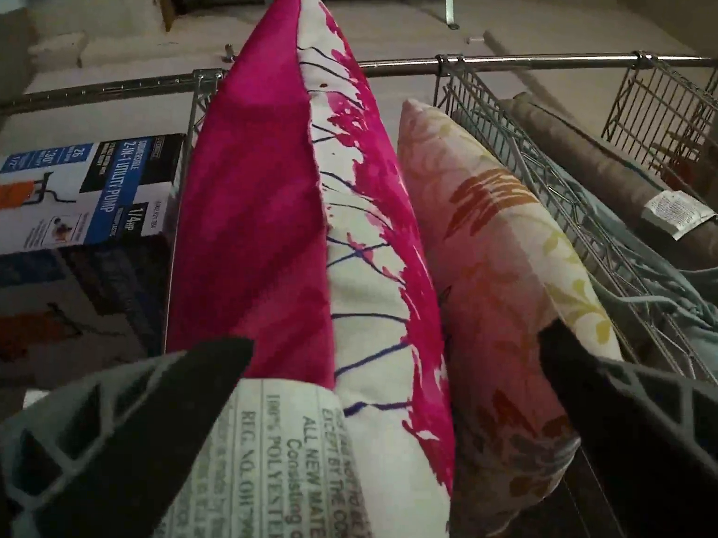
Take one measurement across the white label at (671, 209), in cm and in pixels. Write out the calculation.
Actual span ≈ 5.4 cm
Opposite edges: (652, 197), (696, 226)
Span in the image = sqrt((696 - 652)^2 + (226 - 197)^2) = 53 px
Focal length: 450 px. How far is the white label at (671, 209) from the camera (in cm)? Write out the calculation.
Distance = focal length * actual span / span in the image = 450 * 5.4 / 53 = 45.8 cm
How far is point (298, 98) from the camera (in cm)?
30.8
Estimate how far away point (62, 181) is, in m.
0.491
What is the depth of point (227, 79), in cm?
31.4
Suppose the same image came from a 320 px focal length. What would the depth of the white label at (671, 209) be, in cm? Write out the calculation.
Distance = focal length * actual span / span in the image = 320 * 5.4 / 53 = 32.6 cm
